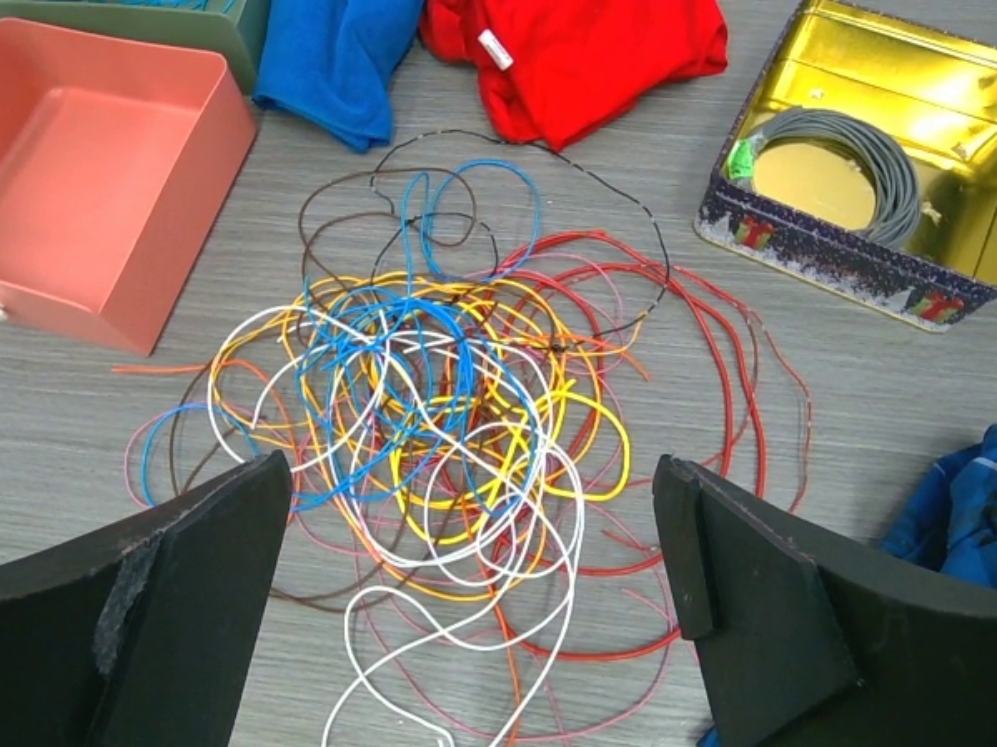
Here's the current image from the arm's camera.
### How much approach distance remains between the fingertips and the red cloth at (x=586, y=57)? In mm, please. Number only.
373

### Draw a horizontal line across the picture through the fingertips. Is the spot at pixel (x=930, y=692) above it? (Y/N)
N

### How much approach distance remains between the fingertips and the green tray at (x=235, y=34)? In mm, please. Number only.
383

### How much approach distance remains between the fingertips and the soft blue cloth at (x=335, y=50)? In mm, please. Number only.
376

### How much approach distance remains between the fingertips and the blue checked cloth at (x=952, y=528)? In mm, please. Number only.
62

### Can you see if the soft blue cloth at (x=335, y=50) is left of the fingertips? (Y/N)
Y

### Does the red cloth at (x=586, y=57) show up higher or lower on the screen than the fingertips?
higher

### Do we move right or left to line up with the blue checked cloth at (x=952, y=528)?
right

